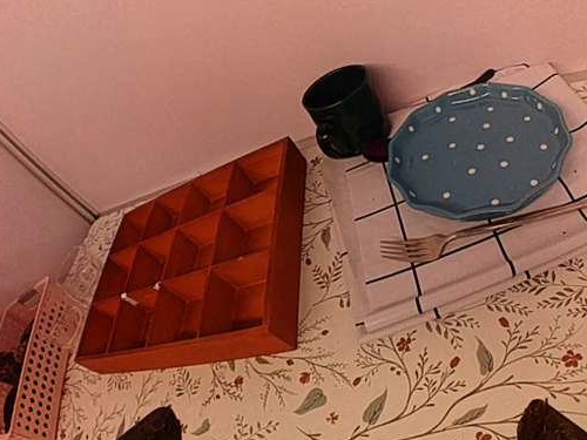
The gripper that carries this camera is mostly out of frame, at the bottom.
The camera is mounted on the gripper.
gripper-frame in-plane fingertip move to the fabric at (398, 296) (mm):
48 to the right, then 120 down
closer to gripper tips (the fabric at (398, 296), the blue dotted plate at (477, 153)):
fabric
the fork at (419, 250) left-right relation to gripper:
right
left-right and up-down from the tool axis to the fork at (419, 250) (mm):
70 to the right, then 93 down
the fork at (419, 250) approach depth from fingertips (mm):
263
